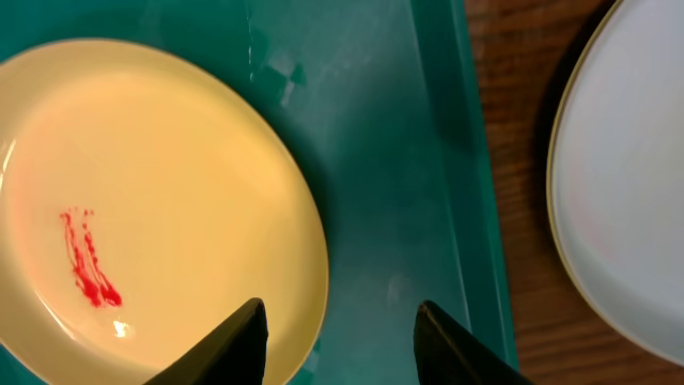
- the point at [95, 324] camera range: 0.191 m
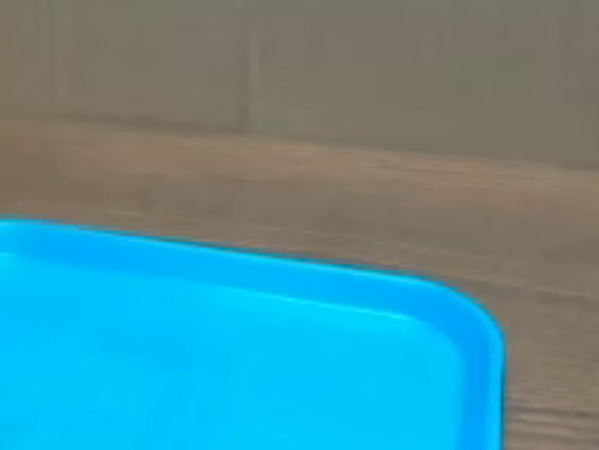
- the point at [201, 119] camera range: 0.654 m
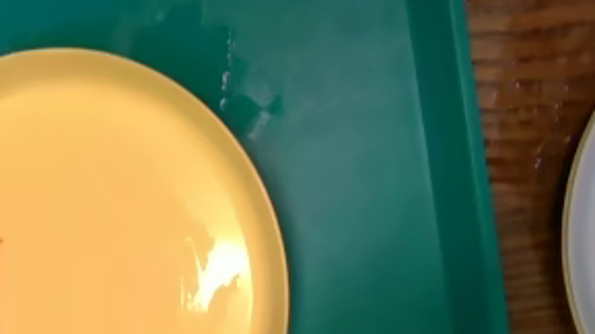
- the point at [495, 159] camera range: 0.252 m
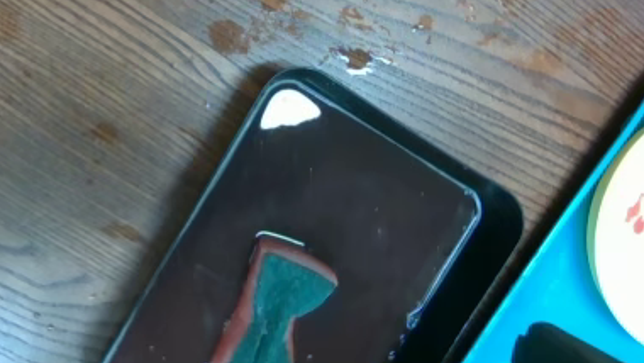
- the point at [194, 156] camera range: 0.339 m
